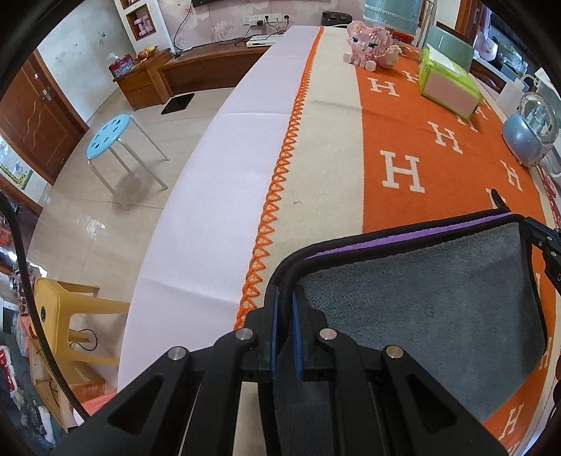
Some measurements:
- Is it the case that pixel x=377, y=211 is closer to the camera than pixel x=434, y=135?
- Yes.
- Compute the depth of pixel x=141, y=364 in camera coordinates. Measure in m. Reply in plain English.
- Pixel x=141, y=364 is at a depth of 0.125 m.
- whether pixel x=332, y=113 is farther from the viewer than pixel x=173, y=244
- Yes.
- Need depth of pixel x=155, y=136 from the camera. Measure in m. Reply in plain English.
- In this image, the depth of pixel x=155, y=136 is roughly 1.352 m.
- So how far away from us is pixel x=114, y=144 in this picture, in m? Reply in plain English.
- The distance between the lens and pixel x=114, y=144 is 1.410 m.
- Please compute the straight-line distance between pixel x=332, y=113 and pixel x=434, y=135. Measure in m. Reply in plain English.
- The straight-line distance between pixel x=332, y=113 and pixel x=434, y=135 is 0.134 m.
